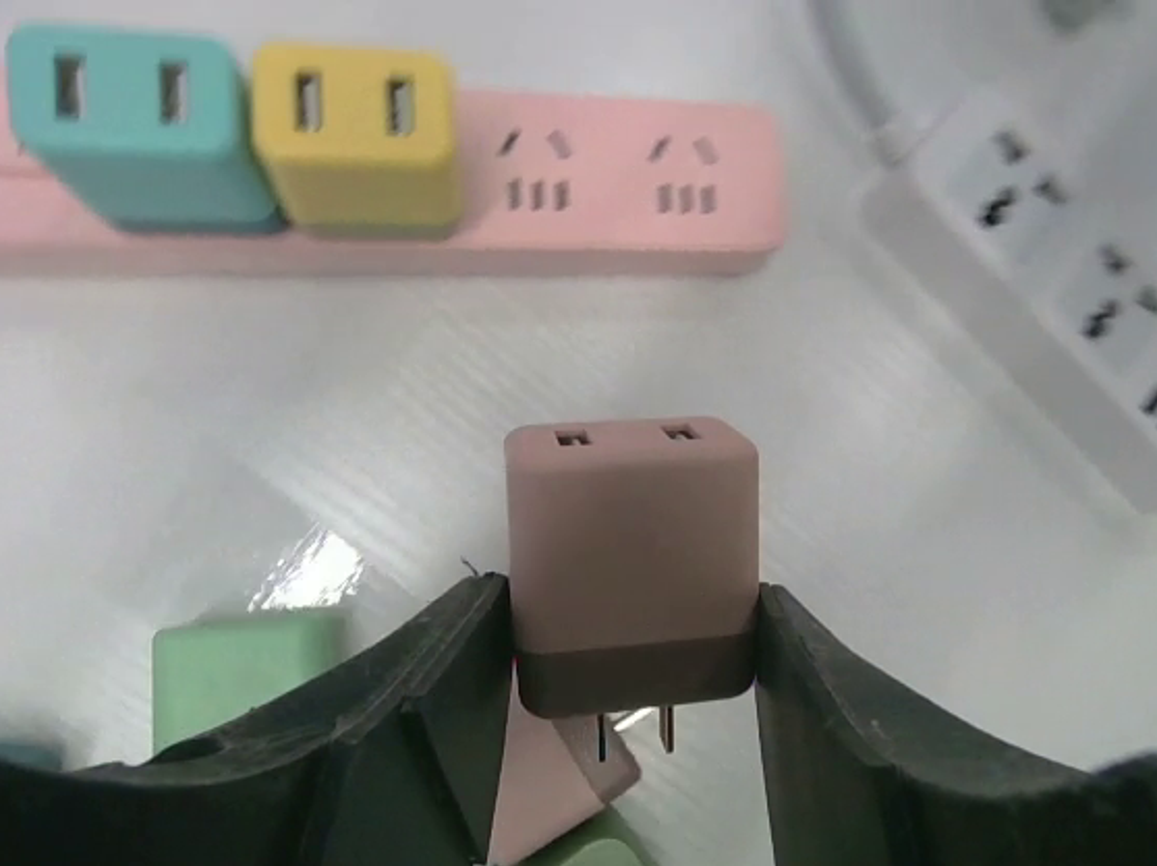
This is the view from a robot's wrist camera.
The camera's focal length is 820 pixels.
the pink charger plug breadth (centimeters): 3.8
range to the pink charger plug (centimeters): 12.3
